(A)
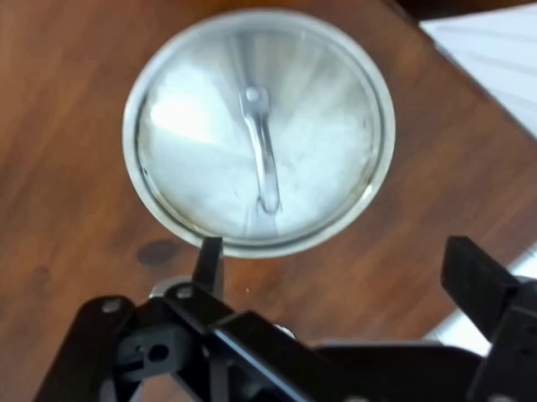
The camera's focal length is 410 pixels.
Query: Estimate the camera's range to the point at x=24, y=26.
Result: 25.8cm
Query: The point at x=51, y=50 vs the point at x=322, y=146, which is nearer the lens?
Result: The point at x=51, y=50
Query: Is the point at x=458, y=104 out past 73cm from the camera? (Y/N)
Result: N
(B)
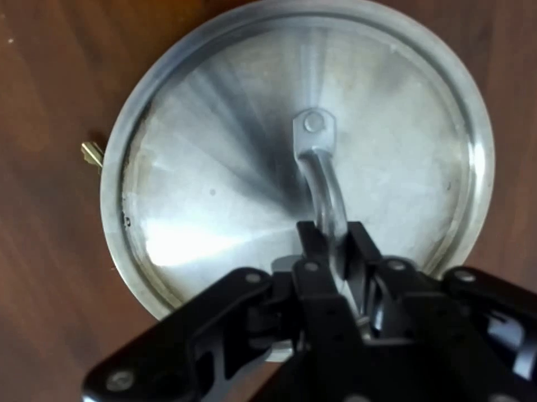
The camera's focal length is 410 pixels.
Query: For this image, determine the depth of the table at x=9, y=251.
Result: 20.5cm
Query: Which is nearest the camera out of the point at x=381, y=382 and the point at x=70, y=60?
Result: The point at x=381, y=382
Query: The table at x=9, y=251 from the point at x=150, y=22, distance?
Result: 13.5cm
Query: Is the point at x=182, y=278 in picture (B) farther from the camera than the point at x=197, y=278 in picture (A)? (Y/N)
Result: Y
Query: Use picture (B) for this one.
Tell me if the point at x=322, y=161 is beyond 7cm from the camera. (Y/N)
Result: Y
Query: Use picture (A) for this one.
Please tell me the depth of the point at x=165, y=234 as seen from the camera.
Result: 35.7cm
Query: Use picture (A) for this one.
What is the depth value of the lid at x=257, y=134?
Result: 30.6cm
